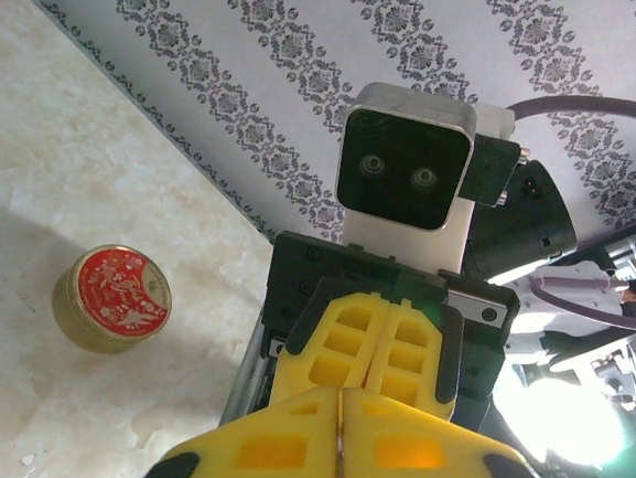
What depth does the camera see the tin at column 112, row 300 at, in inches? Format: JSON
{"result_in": 15.4}

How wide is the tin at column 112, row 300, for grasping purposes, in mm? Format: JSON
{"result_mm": 102}

